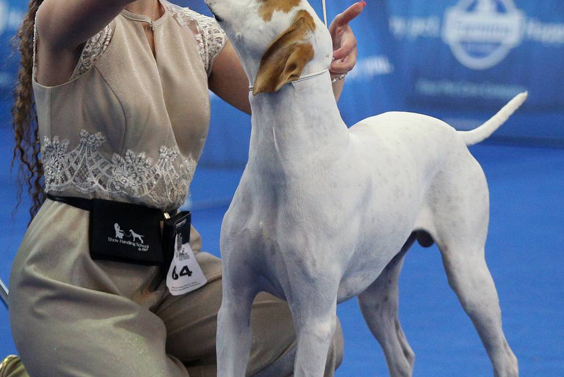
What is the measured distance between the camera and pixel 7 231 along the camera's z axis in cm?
1106

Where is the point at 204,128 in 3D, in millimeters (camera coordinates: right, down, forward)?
(-158, -123, 6357)

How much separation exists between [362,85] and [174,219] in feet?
21.7

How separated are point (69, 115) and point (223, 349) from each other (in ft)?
2.25

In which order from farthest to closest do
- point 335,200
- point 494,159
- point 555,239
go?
point 494,159
point 555,239
point 335,200

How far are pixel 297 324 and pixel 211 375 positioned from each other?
86 centimetres

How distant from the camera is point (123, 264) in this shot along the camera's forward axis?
6.26 metres

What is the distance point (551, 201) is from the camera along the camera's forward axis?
11827 mm

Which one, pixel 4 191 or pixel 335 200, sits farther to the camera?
pixel 4 191

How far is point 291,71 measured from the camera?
523 centimetres

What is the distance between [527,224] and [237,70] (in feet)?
15.3

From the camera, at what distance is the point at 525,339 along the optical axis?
8.41 meters

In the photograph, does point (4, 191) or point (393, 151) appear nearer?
point (393, 151)

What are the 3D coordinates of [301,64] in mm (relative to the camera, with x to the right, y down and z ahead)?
(32, -210, 5246)

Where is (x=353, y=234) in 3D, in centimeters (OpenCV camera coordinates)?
(13, 8, 552)

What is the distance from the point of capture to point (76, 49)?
597 centimetres

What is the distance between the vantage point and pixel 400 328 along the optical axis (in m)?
6.49

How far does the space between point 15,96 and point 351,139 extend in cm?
125

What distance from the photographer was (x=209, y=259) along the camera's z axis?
657 centimetres

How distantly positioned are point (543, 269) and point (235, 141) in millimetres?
2321

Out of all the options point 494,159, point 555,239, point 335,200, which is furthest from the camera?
point 494,159

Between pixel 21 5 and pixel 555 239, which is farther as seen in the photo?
pixel 21 5

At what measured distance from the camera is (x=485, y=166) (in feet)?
43.3
